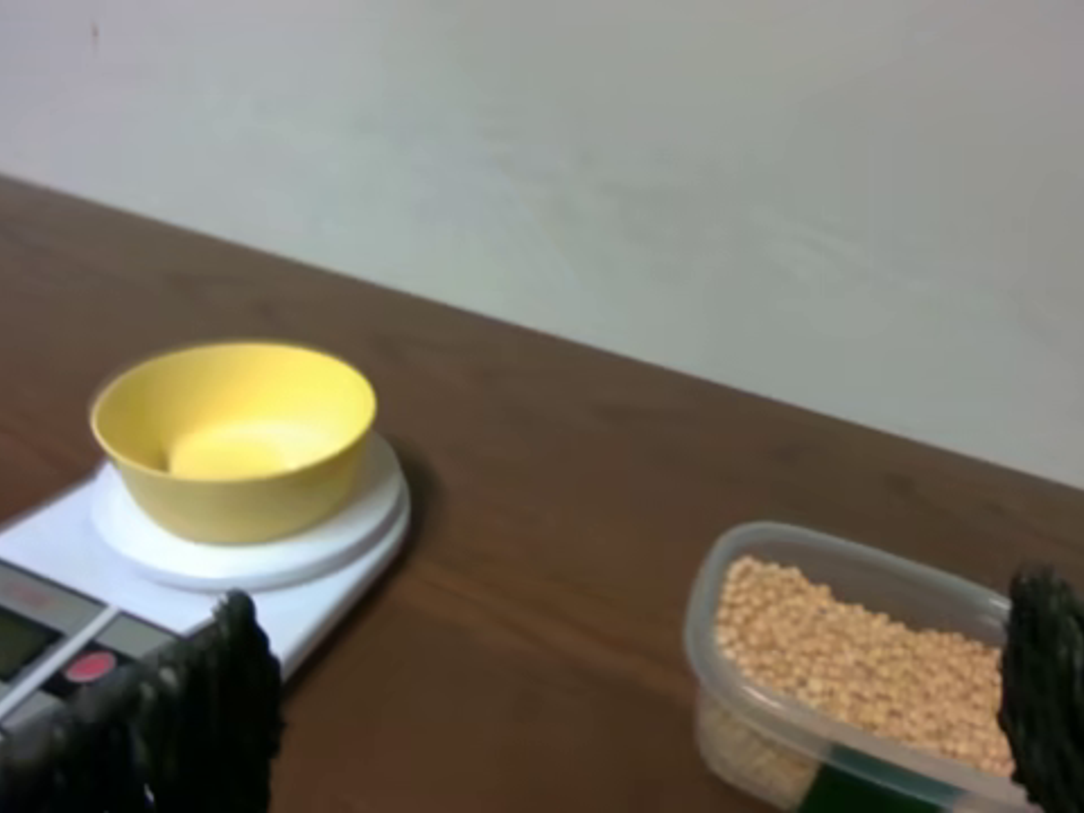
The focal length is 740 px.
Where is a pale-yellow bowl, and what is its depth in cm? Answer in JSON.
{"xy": [229, 421], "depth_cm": 38.0}
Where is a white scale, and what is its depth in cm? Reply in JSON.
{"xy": [77, 588], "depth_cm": 30.7}
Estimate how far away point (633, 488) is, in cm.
47.6
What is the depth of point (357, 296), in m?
0.658
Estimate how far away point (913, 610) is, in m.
0.336
